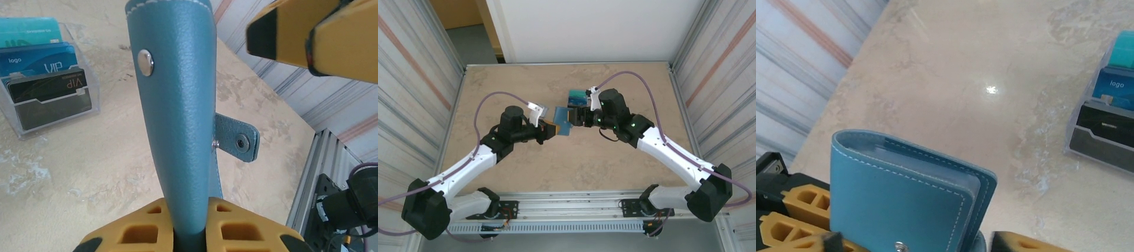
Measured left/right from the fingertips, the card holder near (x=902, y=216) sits 7 millimetres to the left.
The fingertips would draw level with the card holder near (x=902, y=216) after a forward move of 29 millimetres.
